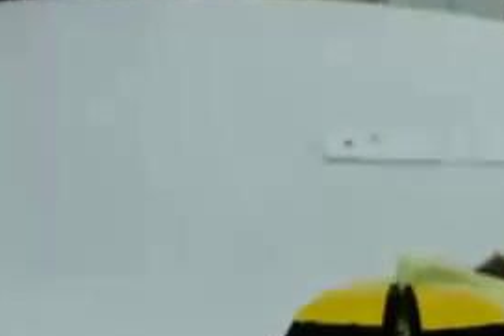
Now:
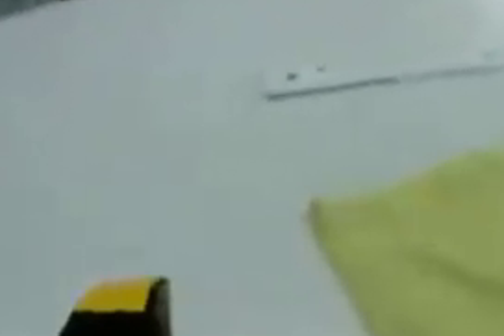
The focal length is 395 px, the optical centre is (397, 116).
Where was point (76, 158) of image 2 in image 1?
[141, 181]
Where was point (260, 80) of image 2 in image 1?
[319, 138]
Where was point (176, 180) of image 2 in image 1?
[230, 228]
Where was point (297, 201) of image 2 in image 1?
[329, 272]
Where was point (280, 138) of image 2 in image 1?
[327, 207]
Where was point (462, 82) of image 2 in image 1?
[503, 176]
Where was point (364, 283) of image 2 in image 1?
out of view
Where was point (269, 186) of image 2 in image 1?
[308, 253]
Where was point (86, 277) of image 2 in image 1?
[139, 297]
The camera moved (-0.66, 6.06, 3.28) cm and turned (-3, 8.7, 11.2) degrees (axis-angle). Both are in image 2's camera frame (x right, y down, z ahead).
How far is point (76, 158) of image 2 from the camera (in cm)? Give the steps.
In image 1: (141, 181)
Lens distortion: too large to triangulate
Estimated depth ≈ 24.1 cm
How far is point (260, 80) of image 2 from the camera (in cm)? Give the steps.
In image 1: (319, 138)
Lens distortion: too large to triangulate
Estimated depth ≈ 37.2 cm
